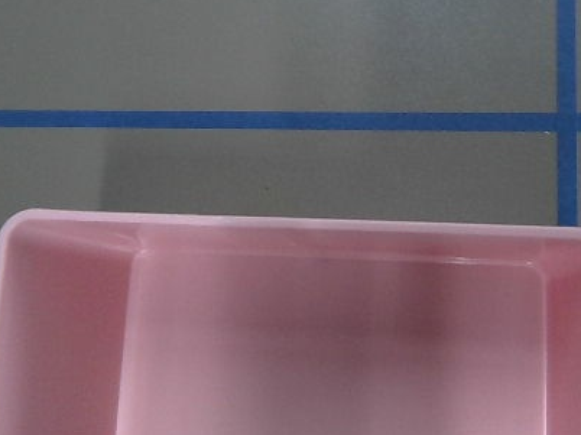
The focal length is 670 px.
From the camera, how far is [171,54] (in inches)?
15.57

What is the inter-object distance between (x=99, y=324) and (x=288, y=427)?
11.1 centimetres

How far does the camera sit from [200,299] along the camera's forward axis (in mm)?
373

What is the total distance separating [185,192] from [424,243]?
15.3 cm

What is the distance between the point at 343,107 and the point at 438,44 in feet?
0.209

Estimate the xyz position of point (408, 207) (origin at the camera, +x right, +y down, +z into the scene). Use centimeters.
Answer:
(6.3, -0.5, 35.6)

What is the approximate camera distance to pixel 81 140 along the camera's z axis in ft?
1.320

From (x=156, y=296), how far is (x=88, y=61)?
0.483ft

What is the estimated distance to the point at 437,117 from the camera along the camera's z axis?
1.172 ft

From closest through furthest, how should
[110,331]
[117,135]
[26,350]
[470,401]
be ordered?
[26,350]
[470,401]
[110,331]
[117,135]

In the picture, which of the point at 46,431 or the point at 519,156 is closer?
the point at 46,431

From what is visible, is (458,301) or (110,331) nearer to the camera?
(458,301)

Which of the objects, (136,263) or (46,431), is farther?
(136,263)

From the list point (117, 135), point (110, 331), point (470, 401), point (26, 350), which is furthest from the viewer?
point (117, 135)

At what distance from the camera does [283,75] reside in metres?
0.379

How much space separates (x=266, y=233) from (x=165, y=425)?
14.4 cm

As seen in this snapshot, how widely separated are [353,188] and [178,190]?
0.100 m

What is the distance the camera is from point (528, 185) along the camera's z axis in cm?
34.3

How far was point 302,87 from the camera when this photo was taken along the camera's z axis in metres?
0.376

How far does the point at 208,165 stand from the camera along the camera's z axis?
383mm

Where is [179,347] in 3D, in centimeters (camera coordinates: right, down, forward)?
(-5.9, 7.0, 37.3)

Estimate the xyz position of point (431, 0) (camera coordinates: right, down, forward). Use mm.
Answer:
(79, -122, 364)

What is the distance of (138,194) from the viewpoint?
39.1 centimetres
